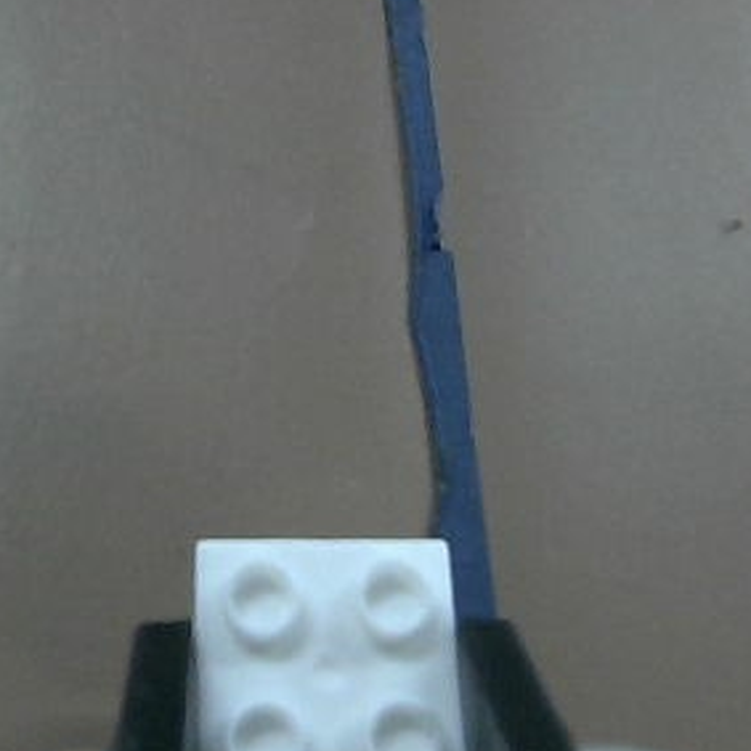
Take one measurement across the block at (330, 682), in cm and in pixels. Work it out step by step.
Actual span ~ 3.1 cm
Opposite edges: (197, 682), (457, 682)
Span in pixels = 457 - 197 = 260 px
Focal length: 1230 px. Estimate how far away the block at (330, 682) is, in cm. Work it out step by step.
Depth = focal length * actual span / span in pixels = 1230 * 3.1 / 260 = 14.7 cm
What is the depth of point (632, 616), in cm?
19.9
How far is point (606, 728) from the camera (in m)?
0.19
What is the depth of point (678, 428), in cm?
21.3
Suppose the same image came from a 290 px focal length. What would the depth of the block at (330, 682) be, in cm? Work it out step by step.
Depth = focal length * actual span / span in pixels = 290 * 3.1 / 260 = 3.5 cm
